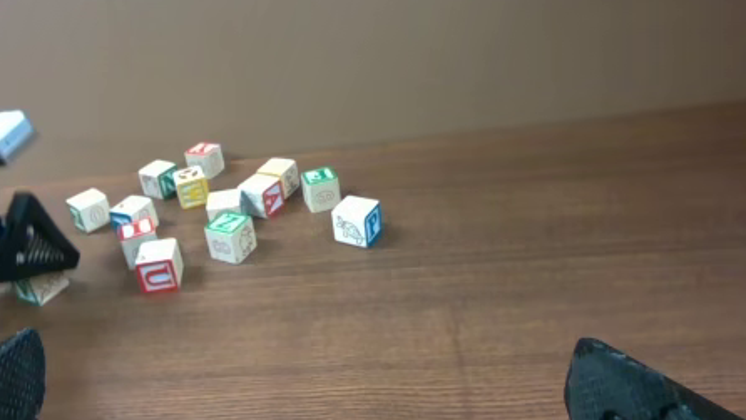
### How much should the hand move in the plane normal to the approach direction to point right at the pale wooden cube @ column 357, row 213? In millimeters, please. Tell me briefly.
Go 40 millimeters to the right and 150 millimeters down.

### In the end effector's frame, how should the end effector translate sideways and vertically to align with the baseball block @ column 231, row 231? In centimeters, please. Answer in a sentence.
The gripper should go 6 centimeters to the left and 16 centimeters down.

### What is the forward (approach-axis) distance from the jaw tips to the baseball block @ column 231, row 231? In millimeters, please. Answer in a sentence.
In the pointing direction, the distance still to close between the jaws and the baseball block @ column 231, row 231 is 310 millimeters.

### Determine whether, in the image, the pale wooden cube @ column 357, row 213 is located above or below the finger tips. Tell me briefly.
The pale wooden cube @ column 357, row 213 appears above the finger tips in the image.

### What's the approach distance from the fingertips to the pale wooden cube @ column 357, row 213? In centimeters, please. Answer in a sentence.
Measured along the approach axis, the fingertips are short of the pale wooden cube @ column 357, row 213 by 32 centimeters.

